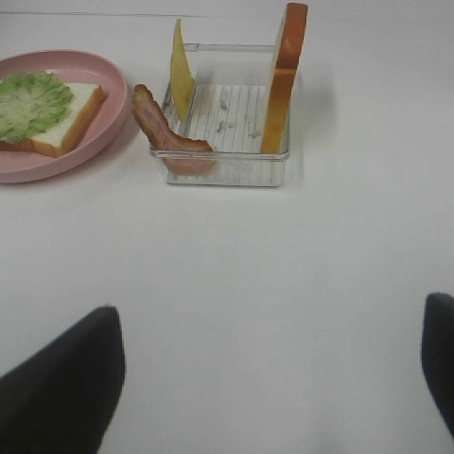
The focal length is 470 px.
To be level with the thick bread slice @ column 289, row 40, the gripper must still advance 35 cm.
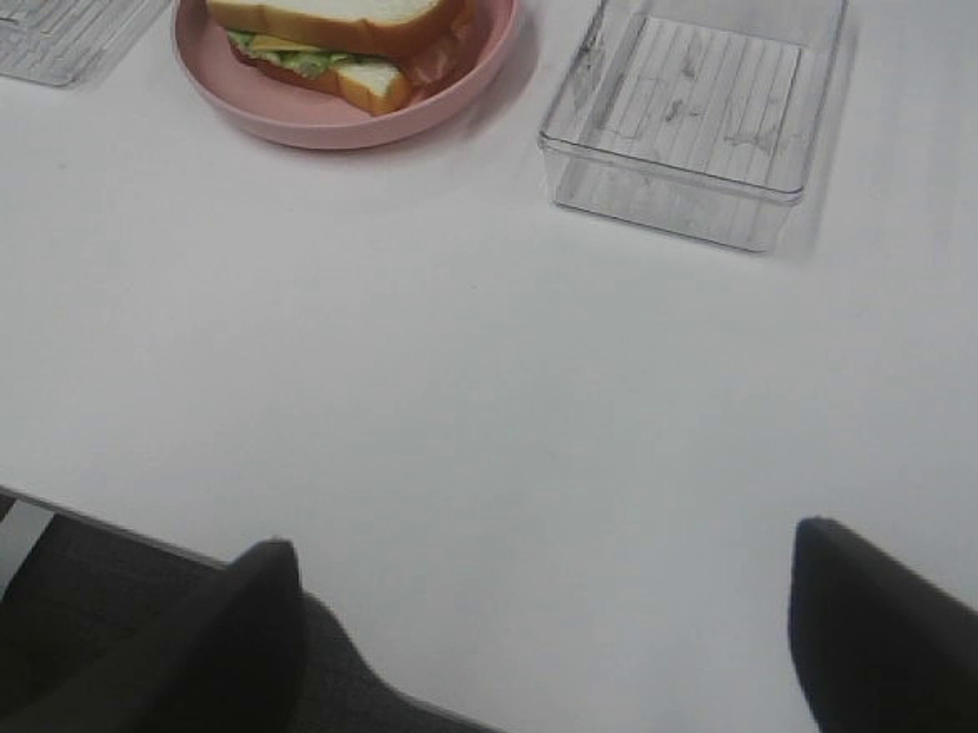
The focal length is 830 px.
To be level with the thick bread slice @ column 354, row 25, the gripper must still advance 39 cm.
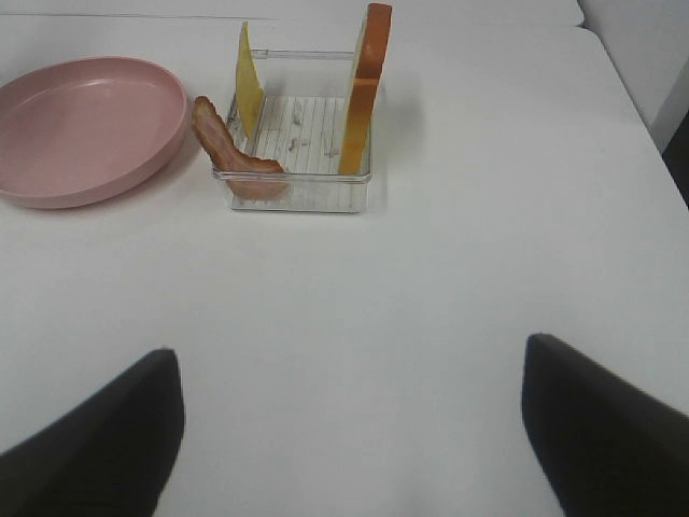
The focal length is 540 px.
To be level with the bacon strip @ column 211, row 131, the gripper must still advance 34 cm.
